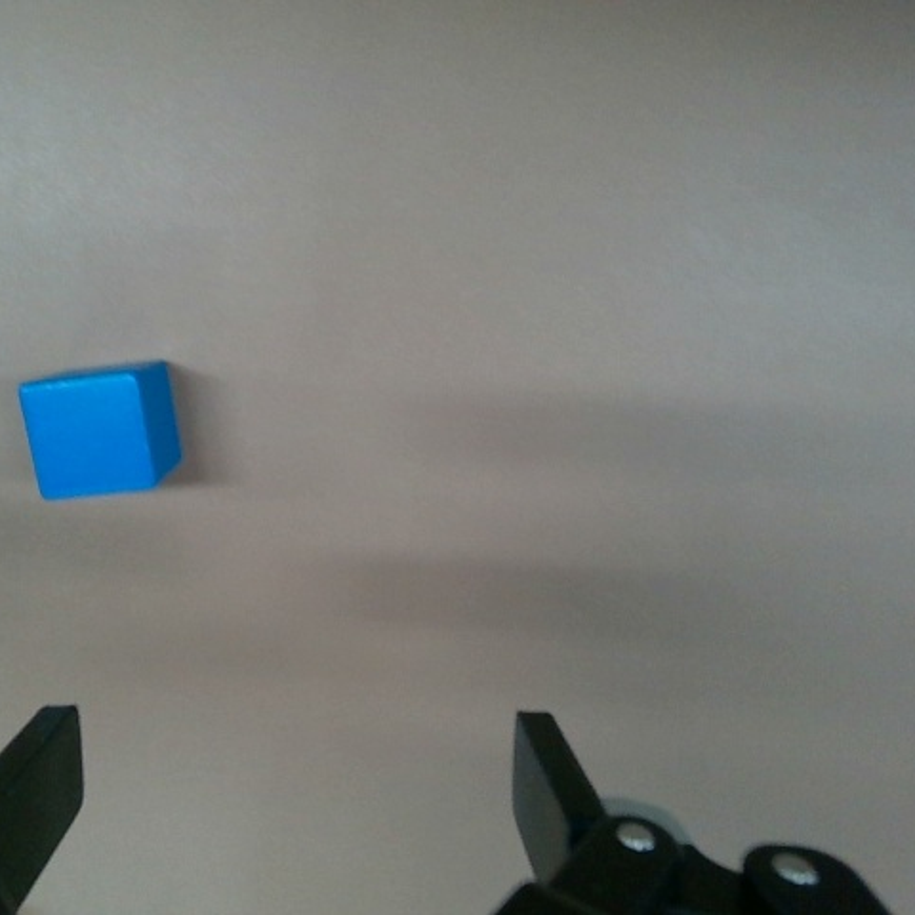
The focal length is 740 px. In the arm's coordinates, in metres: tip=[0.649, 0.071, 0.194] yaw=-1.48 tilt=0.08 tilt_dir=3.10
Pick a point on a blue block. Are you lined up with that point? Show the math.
Blue block: pixel (101, 424)
Where the gripper would land: (331, 506)
Error right in the picture ~ -0.090 m
Error up in the picture ~ 0.048 m
Picture right, in the arm's axes = (cos(yaw), sin(yaw)) = (cos(-1.48), sin(-1.48)) = (0.091, -0.996)
Picture up, in the arm's axes = (-sin(yaw), cos(yaw)) = (0.996, 0.091)
Move = error right * picture right + error up * picture up = -0.090 * (0.091, -0.996) + 0.048 * (0.996, 0.091) = (0.040, 0.094) m
New position = tip + move = (0.649, 0.071) + (0.040, 0.094) = (0.689, 0.165) m
Distance to move = sqrt(0.040**2 + 0.094**2) = 0.102 m
Lined up (within 0.02 m)? 0.102 >= 0.02, so no
